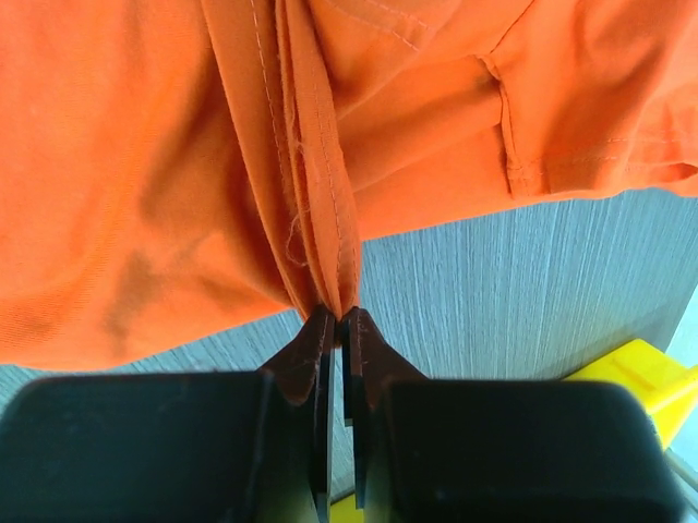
From the wrist camera view, how far is the orange cloth at (204, 153) from the fingertips?
0.071 m.
